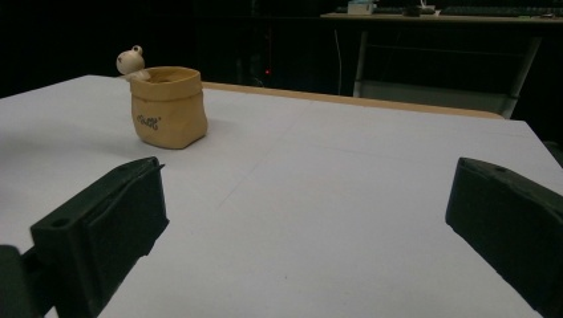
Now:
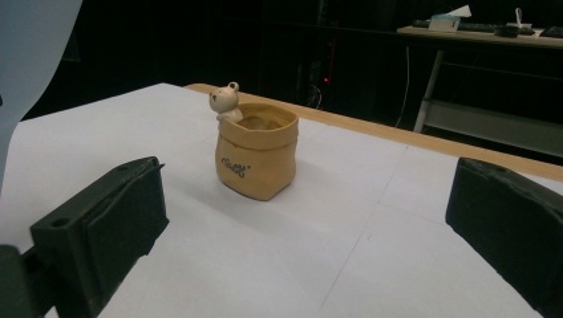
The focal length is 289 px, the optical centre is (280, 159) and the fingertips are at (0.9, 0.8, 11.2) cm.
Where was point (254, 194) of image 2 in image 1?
[169, 144]
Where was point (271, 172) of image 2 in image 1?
[180, 121]
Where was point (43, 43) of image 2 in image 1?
out of view
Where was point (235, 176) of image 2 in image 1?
[151, 131]
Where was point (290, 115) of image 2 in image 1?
[193, 73]
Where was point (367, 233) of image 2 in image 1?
[264, 160]
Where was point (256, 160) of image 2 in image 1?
[165, 111]
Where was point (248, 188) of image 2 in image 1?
[163, 139]
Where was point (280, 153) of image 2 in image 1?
[186, 103]
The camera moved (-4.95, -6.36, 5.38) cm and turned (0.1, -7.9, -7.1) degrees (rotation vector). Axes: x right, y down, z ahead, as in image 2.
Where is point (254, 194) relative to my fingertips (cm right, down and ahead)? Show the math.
Same point in image 1: (169, 144)
Lens distortion: small
Without the rotation = (169, 144) rotated by (-0.1, 7.9, 7.1) degrees = (215, 134)
Parallax in y = 134 - 194 = -60 px
Pixels from centre = 134 - 159 = -25 px
Depth = (focal length * move down - pixels from centre * move ahead) / parallax = (289 * (-6.36) - (-25) * 5.38) / (-60) = (-1838.04 - (-134.5)) / (-60) = -1703.54 / (-60) = 28.4 cm
Right of the camera = (x - centre x) * depth / focal length = (254 - 280) * 28.4 / 289 = -2.6 cm
Down from the camera = (y - centre y) * depth / focal length = (194 - 159) * 28.4 / 289 = 3.4 cm
Offset = (right, down, depth) - fingertips = (-2.6, 3.4, 28.4) - (0.9, 0.8, 11.2) = (-3.5, 2.6, 17.2) cm
If I closed now, would that point be between the fingertips? no
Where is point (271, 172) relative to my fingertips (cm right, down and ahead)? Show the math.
Same point in image 1: (180, 121)
Lens distortion: small
Without the rotation = (180, 121) rotated by (-0.1, 7.9, 7.1) degrees = (228, 114)
Parallax in y = 114 - 172 = -58 px
Pixels from centre = 114 - 159 = -45 px
Depth = (focal length * move down - pixels from centre * move ahead) / parallax = (289 * (-6.36) - (-45) * 5.38) / (-58) = (-1838.04 - (-242.1)) / (-58) = -1595.94 / (-58) = 27.5 cm
Right of the camera = (x - centre x) * depth / focal length = (271 - 280) * 27.5 / 289 = -0.9 cm
Down from the camera = (y - centre y) * depth / focal length = (172 - 159) * 27.5 / 289 = 1.2 cm
Offset = (right, down, depth) - fingertips = (-0.9, 1.2, 27.5) - (0.9, 0.8, 11.2) = (-1.8, 0.4, 16.3) cm
If I closed now, would that point be between the fingertips? no
